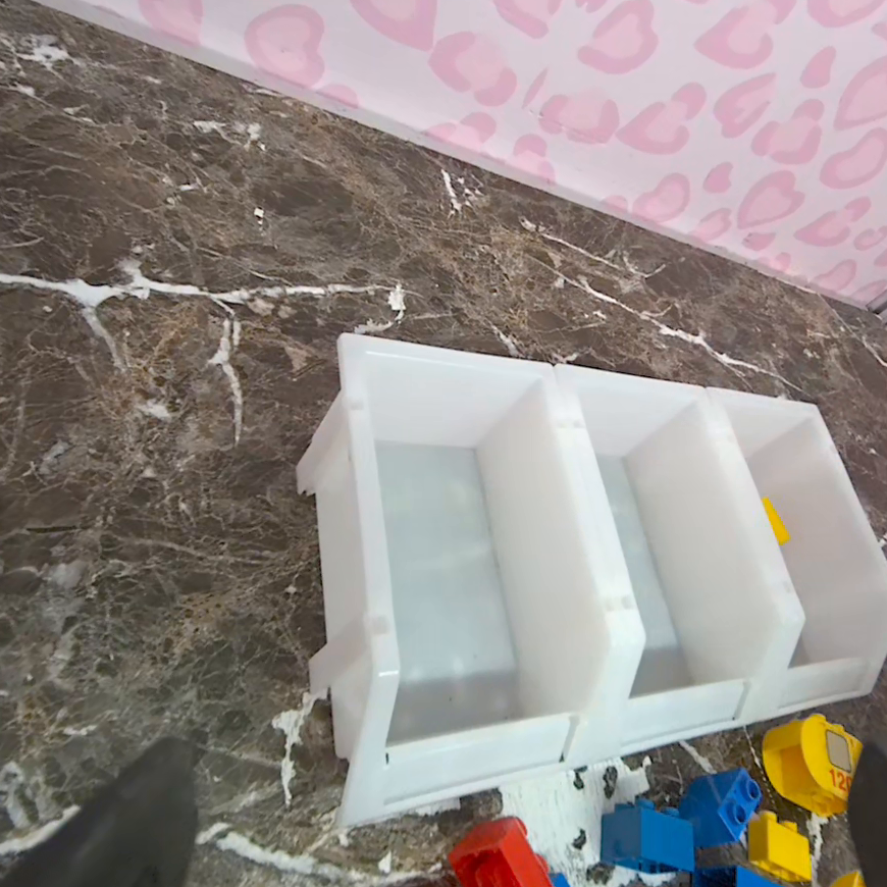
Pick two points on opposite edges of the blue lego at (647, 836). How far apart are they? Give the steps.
Real size ~ 4.4 cm
Edge pixels: (601, 836), (692, 836)
Size in the image = 692 - 601 = 91 px
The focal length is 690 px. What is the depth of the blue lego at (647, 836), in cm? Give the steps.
Depth = focal length * real size / size in the image = 690 * 4.4 / 91 = 33.4 cm
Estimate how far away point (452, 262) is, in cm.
49.6
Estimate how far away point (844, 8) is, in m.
0.564
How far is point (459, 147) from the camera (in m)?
0.571
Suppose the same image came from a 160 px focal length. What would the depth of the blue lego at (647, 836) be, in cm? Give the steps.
Depth = focal length * real size / size in the image = 160 * 4.4 / 91 = 7.7 cm
